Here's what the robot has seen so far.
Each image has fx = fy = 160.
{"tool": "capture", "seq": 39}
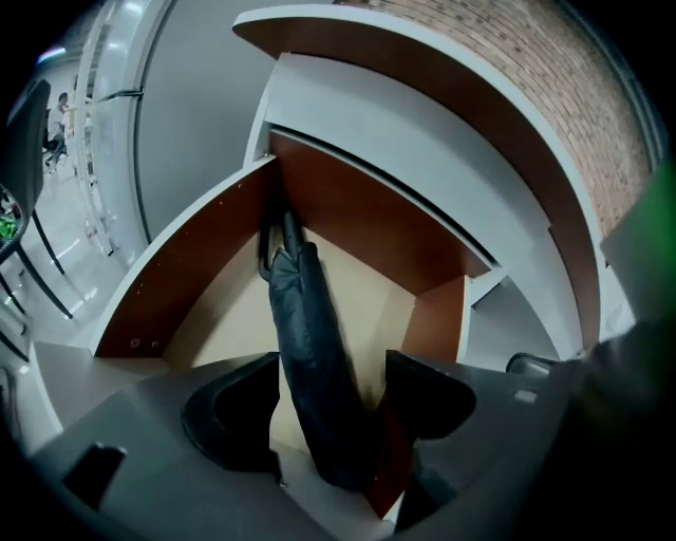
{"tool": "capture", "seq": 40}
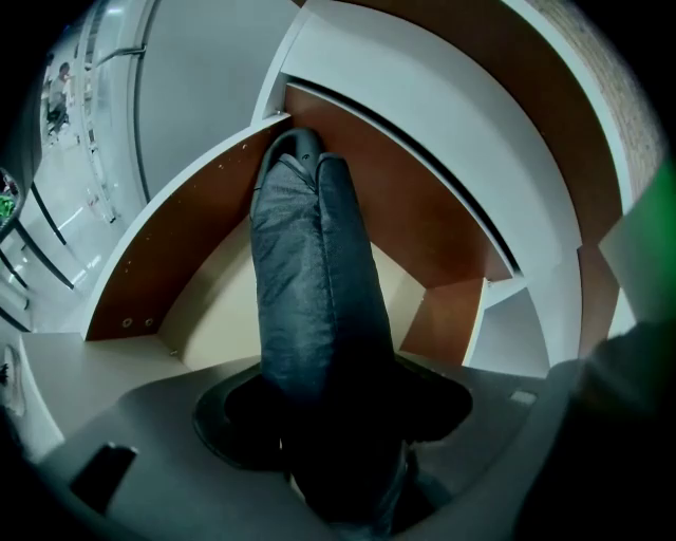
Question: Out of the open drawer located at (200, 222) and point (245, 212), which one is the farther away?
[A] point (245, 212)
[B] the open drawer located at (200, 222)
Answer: A

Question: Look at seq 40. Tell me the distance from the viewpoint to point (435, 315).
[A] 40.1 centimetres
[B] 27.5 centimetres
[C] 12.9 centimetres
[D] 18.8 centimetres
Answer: D

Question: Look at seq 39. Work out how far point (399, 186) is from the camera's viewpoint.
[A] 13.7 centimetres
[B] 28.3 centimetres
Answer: A

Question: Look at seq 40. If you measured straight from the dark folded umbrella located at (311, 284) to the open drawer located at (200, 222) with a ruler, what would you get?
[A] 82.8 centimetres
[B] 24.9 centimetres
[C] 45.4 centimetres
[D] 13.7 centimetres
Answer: D

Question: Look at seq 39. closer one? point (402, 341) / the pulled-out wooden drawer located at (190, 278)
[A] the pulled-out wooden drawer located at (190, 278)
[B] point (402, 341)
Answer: A

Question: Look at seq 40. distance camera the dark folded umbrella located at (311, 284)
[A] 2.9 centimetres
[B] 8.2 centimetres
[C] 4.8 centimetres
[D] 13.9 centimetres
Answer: B

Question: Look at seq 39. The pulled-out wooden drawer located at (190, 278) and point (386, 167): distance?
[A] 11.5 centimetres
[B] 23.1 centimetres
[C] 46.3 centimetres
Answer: B

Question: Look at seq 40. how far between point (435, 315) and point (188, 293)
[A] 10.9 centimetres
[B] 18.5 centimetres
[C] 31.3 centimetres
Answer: C

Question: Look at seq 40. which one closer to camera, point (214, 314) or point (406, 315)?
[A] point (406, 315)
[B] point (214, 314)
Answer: B

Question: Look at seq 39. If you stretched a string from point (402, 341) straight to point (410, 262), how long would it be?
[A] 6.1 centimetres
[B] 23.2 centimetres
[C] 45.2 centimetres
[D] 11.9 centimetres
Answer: D

